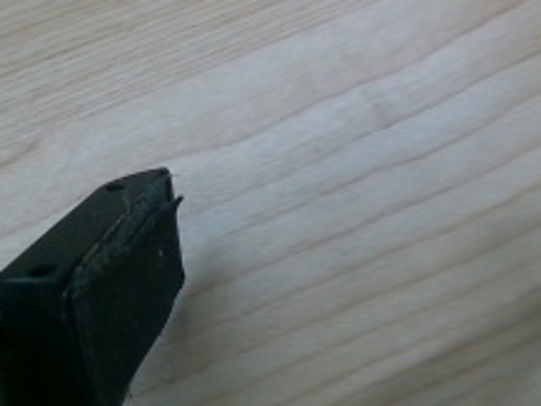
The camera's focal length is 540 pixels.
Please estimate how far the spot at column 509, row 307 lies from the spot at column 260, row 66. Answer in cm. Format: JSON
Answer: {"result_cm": 7.6}
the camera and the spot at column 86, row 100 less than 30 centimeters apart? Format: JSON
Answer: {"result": true}
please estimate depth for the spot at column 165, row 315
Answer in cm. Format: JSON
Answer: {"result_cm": 10.0}
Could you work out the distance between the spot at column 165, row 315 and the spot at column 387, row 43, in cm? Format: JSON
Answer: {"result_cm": 7.8}
